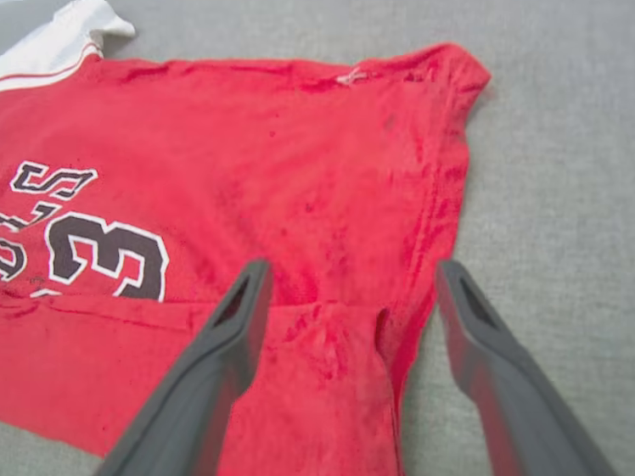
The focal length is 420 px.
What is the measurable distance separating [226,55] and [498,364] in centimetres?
29.7

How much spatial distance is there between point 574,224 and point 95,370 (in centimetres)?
23.4

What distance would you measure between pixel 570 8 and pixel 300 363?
0.26 m

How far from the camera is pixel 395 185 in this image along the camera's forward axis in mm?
199

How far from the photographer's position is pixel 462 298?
0.09 m

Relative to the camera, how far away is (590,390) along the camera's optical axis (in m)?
0.15

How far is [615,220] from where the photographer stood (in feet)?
0.57

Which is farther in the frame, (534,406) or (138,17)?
(138,17)

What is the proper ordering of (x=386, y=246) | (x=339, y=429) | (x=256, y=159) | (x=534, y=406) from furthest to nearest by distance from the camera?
(x=256, y=159)
(x=386, y=246)
(x=339, y=429)
(x=534, y=406)

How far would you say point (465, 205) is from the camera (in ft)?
0.64

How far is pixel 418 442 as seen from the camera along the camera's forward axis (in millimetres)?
159

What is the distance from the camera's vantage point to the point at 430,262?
18.3 centimetres

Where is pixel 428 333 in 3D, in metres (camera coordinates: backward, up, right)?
(-0.174, -0.041, 0.047)

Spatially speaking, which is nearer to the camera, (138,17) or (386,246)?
(386,246)

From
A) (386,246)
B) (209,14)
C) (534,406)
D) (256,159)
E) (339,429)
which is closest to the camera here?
(534,406)

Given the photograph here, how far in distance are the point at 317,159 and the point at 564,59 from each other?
0.15m

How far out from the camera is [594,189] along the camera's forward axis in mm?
181

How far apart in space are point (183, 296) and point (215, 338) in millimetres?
137

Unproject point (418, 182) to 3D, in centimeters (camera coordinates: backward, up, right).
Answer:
(-19.4, 2.6, 4.8)

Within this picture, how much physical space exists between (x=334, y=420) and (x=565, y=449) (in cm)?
11.5

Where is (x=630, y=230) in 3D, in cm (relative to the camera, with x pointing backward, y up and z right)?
(-16.9, 0.4, 13.6)

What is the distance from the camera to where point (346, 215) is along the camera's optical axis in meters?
0.20
